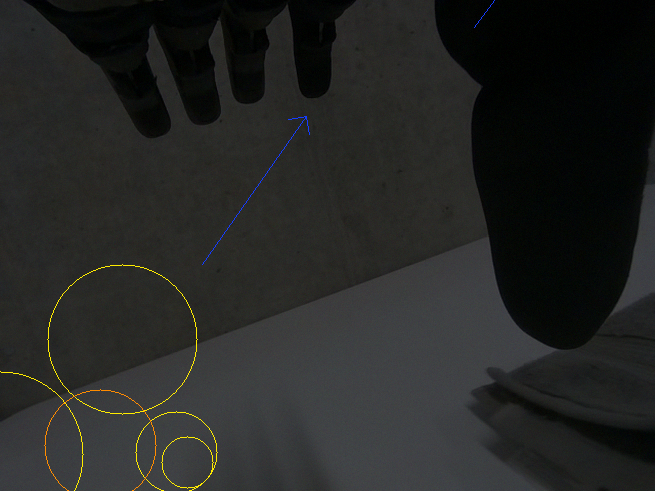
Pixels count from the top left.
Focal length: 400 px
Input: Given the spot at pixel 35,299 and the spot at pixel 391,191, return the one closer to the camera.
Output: The spot at pixel 35,299
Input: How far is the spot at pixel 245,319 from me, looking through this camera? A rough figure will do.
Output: 0.65 m
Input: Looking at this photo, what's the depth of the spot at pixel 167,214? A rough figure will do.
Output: 0.59 m
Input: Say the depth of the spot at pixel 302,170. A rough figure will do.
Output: 0.64 m
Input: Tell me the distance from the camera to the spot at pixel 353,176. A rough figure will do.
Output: 0.67 m
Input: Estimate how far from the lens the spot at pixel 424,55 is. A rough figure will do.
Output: 0.68 m
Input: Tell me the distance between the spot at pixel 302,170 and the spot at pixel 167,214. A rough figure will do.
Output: 0.22 m
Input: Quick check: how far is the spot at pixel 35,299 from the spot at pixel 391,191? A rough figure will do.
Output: 0.56 m
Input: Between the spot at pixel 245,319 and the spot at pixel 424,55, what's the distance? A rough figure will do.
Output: 0.54 m
